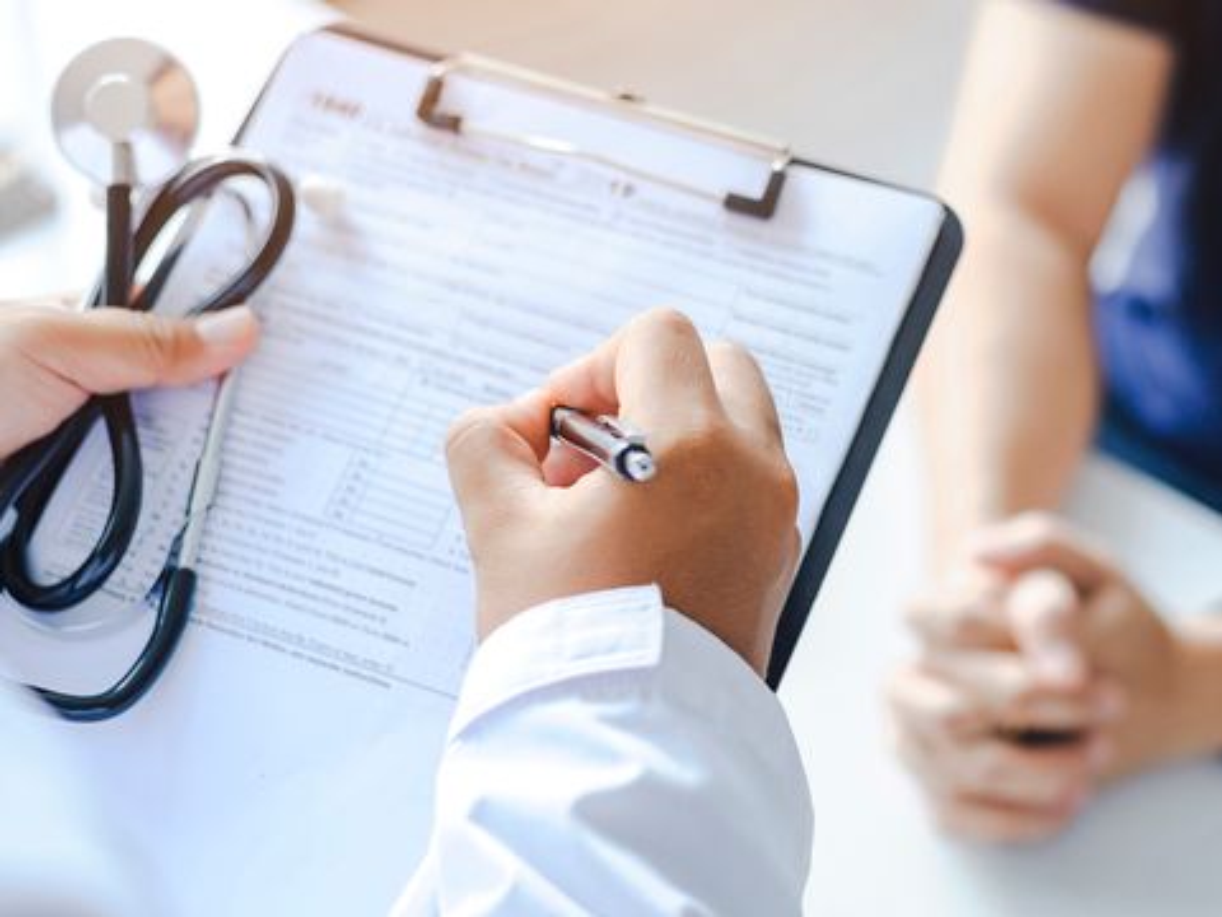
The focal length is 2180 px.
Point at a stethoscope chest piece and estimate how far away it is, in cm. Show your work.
Position in the image: (126, 110)
Opposite edges: (57, 87), (197, 138)
Size in the image = √((197 − 57)² + (138 − 87)²) = 149 px
Physical size ≈ 5.1 cm
Depth = focal length × physical size ÷ size in the image = 2180 × 5.1 ÷ 149 = 74.6 cm
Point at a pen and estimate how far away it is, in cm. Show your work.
Position in the image: (604, 444)
Opposite edges: (551, 413), (655, 469)
Size in the image = √((655 − 551)² + (469 − 413)²) = 118 px
Physical size ≈ 3.2 cm
Depth = focal length × physical size ÷ size in the image = 2180 × 3.2 ÷ 118 = 59.1 cm
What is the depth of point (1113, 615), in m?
0.812
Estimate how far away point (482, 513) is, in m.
0.611
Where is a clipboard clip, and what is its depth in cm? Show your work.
Position in the image: (594, 156)
Opposite edges: (426, 82), (785, 179)
Size in the image = √((785 − 426)² + (179 − 82)²) = 372 px
Physical size ≈ 12.2 cm
Depth = focal length × physical size ÷ size in the image = 2180 × 12.2 ÷ 372 = 71.5 cm
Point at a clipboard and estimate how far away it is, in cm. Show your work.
Position in the image: (729, 202)
Opposite edges: (347, 24), (882, 436)
Size in the image = √((882 − 347)² + (436 − 24)²) = 675 px
Physical size ≈ 21.1 cm
Depth = focal length × physical size ÷ size in the image = 2180 × 21.1 ÷ 675 = 68.1 cm
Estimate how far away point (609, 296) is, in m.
0.691
